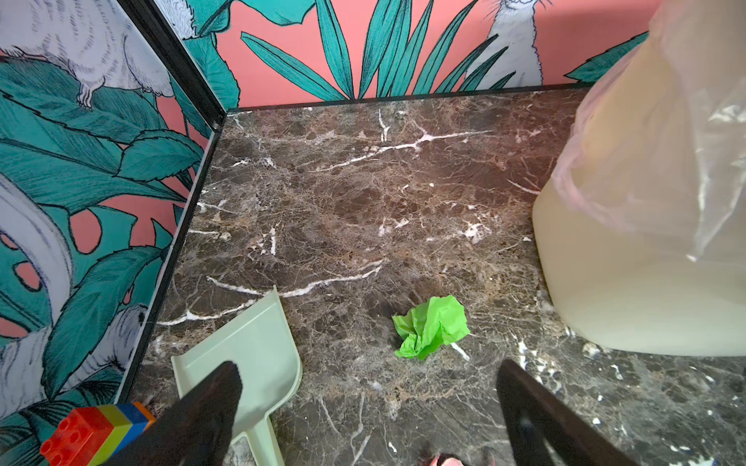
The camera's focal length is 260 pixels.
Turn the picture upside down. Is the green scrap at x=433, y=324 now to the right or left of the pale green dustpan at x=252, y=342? Left.
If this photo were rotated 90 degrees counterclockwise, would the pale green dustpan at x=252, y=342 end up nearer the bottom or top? Bottom.
